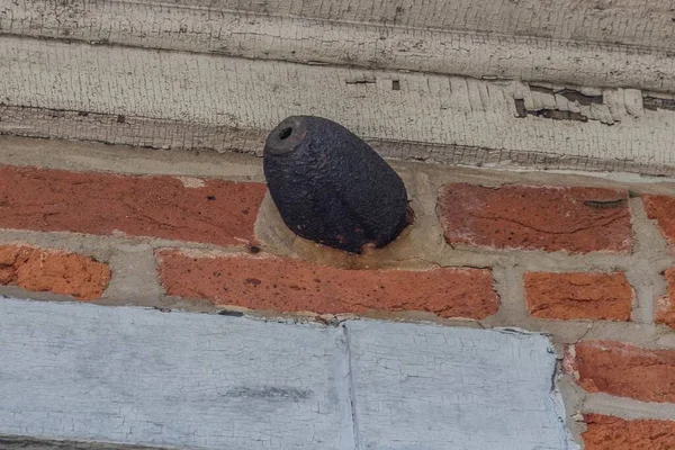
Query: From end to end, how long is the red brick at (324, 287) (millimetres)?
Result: 208mm
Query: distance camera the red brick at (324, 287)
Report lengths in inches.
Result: 35.3in
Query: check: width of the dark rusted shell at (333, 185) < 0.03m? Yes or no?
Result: No
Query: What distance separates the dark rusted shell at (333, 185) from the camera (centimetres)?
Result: 87.5cm
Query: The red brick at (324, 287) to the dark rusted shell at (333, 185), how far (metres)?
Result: 0.067m
